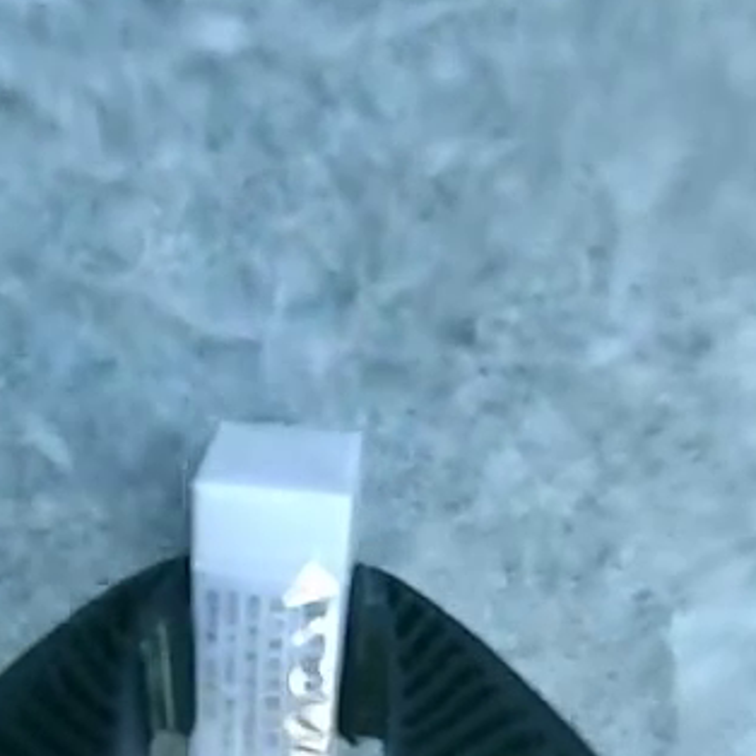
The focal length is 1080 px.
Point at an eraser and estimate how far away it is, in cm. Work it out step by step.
Pixel: (266, 742)
Edges: (196, 683), (338, 695)
Apparent size = sqrt((338 - 196)^2 + (695 - 683)^2) = 143 px
True size ≈ 1.5 cm
Distance = focal length * true size / apparent size = 1080 * 1.5 / 143 = 11.3 cm
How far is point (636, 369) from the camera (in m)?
0.122
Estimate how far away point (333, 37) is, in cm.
10.9
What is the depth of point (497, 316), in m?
0.120
